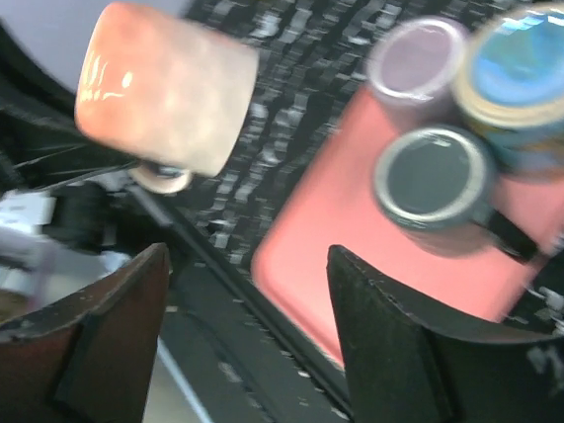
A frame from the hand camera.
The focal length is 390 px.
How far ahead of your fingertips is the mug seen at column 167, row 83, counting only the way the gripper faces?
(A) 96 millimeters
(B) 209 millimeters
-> A
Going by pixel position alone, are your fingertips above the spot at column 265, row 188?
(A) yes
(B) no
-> B
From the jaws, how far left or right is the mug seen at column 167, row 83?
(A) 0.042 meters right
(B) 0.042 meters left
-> B
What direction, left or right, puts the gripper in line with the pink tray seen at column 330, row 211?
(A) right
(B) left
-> A
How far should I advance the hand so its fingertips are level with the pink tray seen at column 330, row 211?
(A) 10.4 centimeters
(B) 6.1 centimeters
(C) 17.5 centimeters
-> C
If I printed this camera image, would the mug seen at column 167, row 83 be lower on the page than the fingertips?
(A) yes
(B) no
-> B
